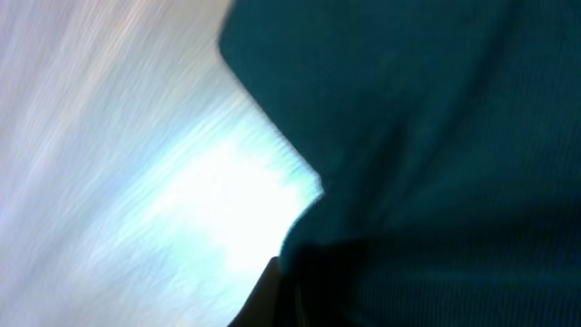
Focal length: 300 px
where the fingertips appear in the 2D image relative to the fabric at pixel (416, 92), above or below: Below.
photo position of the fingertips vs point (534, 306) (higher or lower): Higher.
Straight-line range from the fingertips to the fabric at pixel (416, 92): 2.7 inches.
